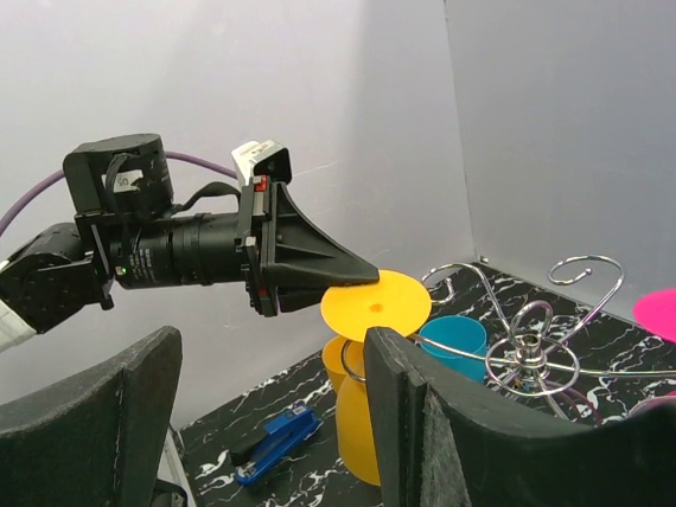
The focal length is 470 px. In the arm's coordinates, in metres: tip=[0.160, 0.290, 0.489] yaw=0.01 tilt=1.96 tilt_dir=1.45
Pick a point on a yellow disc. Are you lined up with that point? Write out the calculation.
Yellow disc: pixel (395, 303)
Going straight down, the gripper lands: below the picture
Gap right in the picture ≈ 0.054 m
Gap up in the picture ≈ 0.149 m
Picture right, in the arm's axes = (cos(yaw), sin(yaw)) = (cos(0.01), sin(0.01)) = (1.000, 0.010)
Picture up, in the arm's axes = (-sin(yaw), cos(yaw)) = (-0.010, 1.000)
Move = gap right · picture right + gap up · picture up = 0.054 · (1.000, 0.010) + 0.149 · (-0.010, 1.000) = (0.053, 0.150) m
New position = tip + move = (0.160, 0.290) + (0.053, 0.150) = (0.213, 0.440) m
Length of the move = √(0.053² + 0.150²) = 0.159 m
Lined up (within 0.02 m)? 0.159 ≥ 0.02, so no
